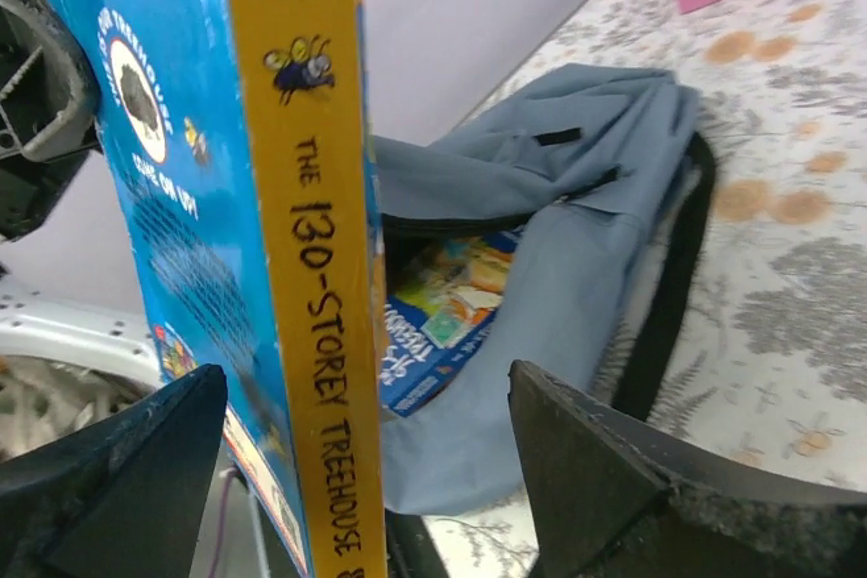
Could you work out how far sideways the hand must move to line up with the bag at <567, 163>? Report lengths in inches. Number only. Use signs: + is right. +5.8
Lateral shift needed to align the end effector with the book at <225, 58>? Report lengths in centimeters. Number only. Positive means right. -2.0
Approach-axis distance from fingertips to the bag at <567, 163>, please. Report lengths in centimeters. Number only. 27.0
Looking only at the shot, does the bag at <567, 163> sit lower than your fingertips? no
